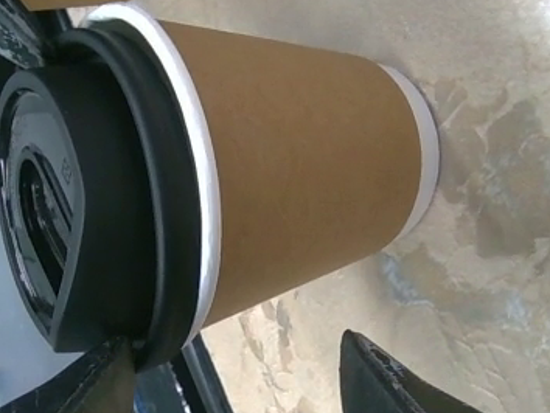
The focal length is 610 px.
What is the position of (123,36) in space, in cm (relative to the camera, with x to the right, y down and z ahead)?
(-3.4, -3.7, 13.8)

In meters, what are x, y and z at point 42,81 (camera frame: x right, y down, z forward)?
(-0.051, -0.027, 0.133)

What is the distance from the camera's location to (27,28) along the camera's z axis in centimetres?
15.0

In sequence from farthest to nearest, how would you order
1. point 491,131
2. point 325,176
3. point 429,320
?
point 429,320 > point 491,131 > point 325,176

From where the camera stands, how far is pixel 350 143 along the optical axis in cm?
15.9

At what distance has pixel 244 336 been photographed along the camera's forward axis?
0.289m

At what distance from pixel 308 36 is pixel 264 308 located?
0.382 ft

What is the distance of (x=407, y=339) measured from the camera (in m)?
0.208

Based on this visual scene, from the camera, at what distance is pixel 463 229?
0.611ft

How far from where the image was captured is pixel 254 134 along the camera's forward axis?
0.447 feet

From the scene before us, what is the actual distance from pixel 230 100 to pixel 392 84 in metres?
0.066

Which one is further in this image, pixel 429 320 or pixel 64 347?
pixel 429 320

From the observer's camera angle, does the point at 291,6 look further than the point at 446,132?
Yes

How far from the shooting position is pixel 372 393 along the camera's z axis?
0.109 m

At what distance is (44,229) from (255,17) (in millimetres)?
135

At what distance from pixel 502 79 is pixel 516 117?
0.011 m

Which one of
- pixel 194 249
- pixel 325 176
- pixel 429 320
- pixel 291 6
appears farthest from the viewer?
pixel 291 6

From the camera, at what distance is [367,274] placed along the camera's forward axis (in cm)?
22.0

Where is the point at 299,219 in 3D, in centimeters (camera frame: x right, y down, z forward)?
(0.6, 0.3, 14.7)

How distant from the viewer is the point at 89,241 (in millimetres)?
122

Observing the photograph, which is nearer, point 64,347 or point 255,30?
point 64,347

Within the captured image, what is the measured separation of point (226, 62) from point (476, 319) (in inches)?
4.24
